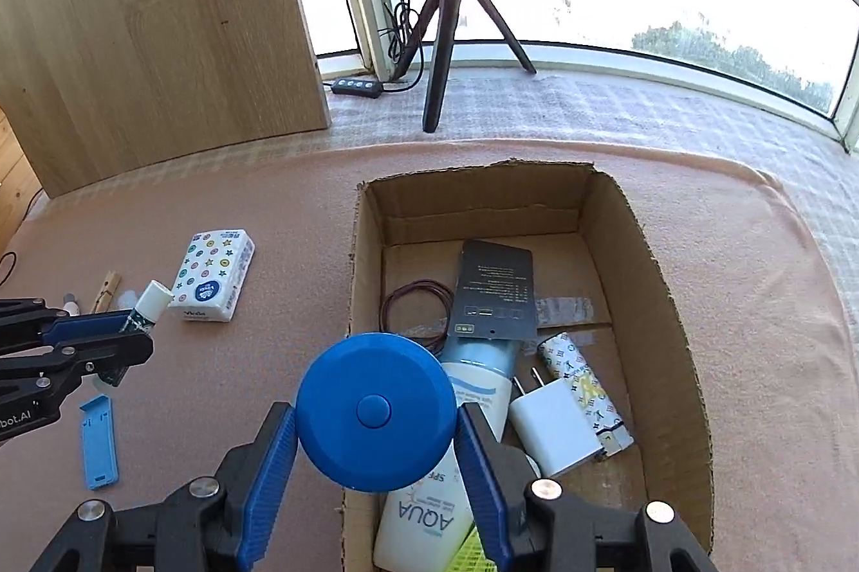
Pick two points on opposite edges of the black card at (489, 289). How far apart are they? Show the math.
Physical size ≈ 4.9 cm
Endpoints: (456, 287), (533, 293)
Size in pixels = √((533 - 456)² + (293 - 287)²) = 77 px
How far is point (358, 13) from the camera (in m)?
0.383
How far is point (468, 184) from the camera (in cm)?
24.9
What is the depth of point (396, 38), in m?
0.383
